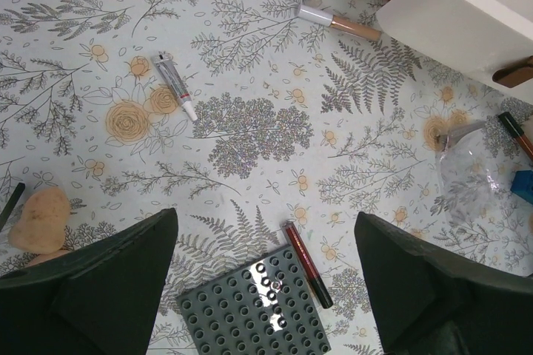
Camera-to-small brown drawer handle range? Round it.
Roughly 29 centimeters.
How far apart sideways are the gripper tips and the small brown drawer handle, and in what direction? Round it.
Approximately 23 centimeters to the right.
